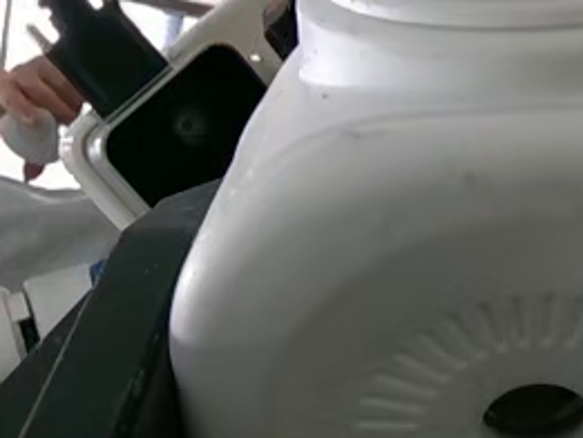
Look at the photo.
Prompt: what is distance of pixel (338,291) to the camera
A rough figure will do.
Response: Roughly 61 mm.

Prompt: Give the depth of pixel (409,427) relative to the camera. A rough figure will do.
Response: Roughly 68 mm.

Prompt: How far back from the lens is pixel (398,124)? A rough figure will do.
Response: Roughly 61 mm.

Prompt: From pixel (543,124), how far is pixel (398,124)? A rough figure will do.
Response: Roughly 10 mm.

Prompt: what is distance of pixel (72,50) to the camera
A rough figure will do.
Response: Roughly 212 mm.

